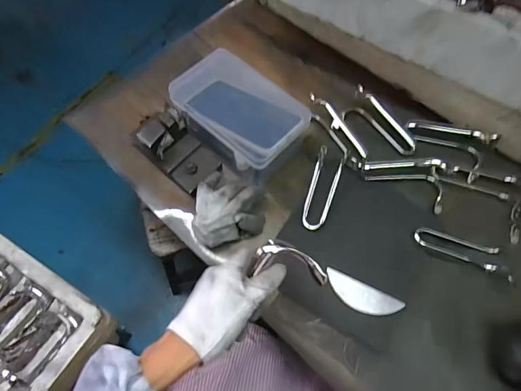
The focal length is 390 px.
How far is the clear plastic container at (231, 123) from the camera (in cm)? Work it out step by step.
Endpoints: (182, 74), (287, 158)
Actual span ≈ 19.0 cm
Span in pixels = √((287 - 182)² + (158 - 74)²) = 134 px
Distance from the camera = focal length × actual span / span in pixels = 390 × 19.0 / 134 = 55.3 cm
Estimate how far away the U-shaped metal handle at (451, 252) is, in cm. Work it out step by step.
Endpoints: (415, 241), (500, 266)
Actual span ≈ 11.5 cm
Span in pixels = √((500 - 415)² + (266 - 241)²) = 89 px
Distance from the camera = focal length × actual span / span in pixels = 390 × 11.5 / 89 = 50.4 cm
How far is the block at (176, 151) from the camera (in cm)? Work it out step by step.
Endpoints: (146, 117), (206, 177)
Actual span ≈ 11.5 cm
Span in pixels = √((206 - 146)² + (177 - 117)²) = 85 px
Distance from the camera = focal length × actual span / span in pixels = 390 × 11.5 / 85 = 52.8 cm
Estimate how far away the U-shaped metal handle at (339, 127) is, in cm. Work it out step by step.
Endpoints: (312, 92), (363, 162)
Actual span ≈ 12.6 cm
Span in pixels = √((363 - 312)² + (162 - 92)²) = 87 px
Distance from the camera = focal length × actual span / span in pixels = 390 × 12.6 / 87 = 56.5 cm
